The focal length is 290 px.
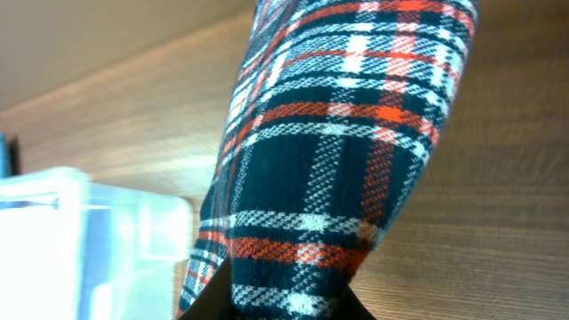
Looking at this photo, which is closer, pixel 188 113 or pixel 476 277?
pixel 476 277

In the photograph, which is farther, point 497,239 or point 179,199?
point 179,199

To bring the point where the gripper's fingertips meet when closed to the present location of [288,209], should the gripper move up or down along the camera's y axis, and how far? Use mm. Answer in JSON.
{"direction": "up", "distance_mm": 24}

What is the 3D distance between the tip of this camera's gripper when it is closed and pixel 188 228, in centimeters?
25.5

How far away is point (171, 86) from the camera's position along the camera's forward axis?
37.1 cm

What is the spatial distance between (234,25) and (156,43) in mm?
128

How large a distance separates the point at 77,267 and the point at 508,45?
1.156 ft

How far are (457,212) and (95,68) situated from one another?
0.520 metres

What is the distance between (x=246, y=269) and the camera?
0.062 metres

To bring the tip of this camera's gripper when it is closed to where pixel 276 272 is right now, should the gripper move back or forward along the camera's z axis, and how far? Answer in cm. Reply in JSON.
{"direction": "back", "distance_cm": 3.6}

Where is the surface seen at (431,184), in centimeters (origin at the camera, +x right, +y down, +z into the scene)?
(11.6, 2.0, 22.2)

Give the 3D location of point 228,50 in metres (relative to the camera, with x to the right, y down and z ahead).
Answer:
(-0.062, -0.127, 0.335)

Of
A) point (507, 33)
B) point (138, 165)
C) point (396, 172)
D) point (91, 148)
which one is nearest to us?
point (396, 172)

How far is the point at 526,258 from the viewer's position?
0.190 metres

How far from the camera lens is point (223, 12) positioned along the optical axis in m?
0.336

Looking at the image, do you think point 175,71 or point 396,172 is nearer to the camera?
point 396,172

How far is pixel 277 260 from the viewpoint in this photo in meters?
0.060

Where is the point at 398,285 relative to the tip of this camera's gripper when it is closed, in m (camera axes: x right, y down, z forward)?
(0.090, 0.063, 0.127)

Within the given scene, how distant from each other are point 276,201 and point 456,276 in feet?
0.670

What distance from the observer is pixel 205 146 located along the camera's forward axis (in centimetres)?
33.0

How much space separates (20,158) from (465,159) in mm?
697

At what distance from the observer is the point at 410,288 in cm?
21.7

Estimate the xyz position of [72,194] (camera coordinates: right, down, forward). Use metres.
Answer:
(-0.152, 0.026, 0.208)

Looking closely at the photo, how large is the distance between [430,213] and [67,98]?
569 millimetres

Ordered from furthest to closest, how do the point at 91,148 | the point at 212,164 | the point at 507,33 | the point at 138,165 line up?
1. the point at 91,148
2. the point at 138,165
3. the point at 212,164
4. the point at 507,33

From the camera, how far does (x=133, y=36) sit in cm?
37.3

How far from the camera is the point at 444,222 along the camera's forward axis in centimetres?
21.4
